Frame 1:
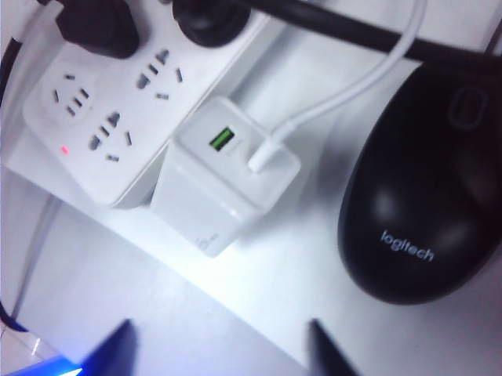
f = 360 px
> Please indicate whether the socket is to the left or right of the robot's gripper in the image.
Left
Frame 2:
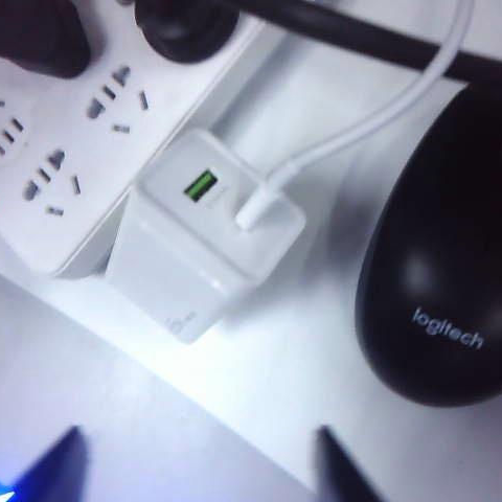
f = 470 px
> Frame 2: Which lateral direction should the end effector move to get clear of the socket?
Right
